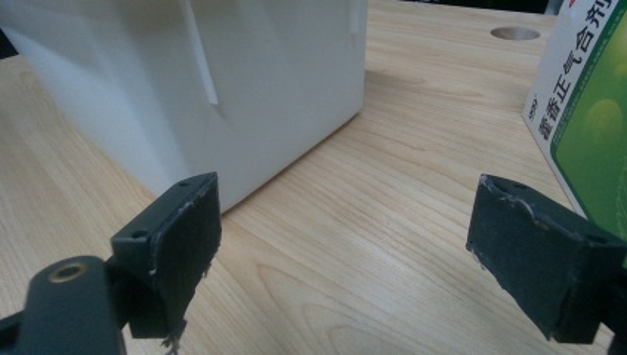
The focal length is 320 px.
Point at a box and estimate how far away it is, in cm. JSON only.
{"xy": [203, 85], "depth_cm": 13.7}
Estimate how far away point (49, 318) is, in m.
0.050
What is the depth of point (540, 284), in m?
0.070
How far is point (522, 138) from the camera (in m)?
0.213
